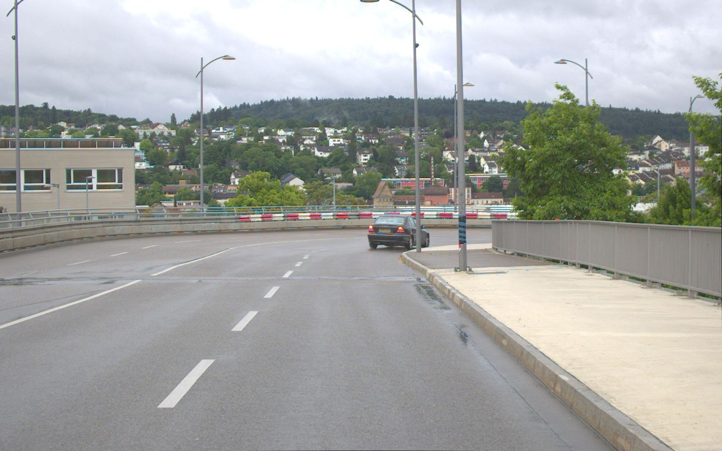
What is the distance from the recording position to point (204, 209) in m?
61.5

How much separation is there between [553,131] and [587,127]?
1003mm

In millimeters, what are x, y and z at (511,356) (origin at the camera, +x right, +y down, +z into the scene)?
(1569, 1382, 13193)

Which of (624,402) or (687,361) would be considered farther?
(687,361)

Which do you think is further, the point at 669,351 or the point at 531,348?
the point at 531,348

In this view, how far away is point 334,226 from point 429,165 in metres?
27.1

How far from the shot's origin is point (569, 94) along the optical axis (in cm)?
3857

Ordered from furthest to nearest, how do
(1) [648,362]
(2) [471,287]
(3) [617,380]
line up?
(2) [471,287], (1) [648,362], (3) [617,380]

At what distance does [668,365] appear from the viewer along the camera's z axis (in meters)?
10.8

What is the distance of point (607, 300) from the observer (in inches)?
692

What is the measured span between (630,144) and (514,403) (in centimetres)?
2908

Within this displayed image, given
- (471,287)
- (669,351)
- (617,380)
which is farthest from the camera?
(471,287)

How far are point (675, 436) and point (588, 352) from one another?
14.0ft

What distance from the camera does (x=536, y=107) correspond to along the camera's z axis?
38.5 m

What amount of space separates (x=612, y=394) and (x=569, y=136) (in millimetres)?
30883

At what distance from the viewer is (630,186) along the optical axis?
37513 mm

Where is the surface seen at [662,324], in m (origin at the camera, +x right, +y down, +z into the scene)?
(3.37, 1.14, 14.28)

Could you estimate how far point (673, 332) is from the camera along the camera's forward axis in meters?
13.3

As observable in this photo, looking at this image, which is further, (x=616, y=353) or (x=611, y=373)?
(x=616, y=353)

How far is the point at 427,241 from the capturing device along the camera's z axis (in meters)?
43.3

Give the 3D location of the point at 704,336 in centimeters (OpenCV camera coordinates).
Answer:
(341, 114, 1271)

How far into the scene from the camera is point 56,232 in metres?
44.4

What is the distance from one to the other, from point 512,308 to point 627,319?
7.79 feet
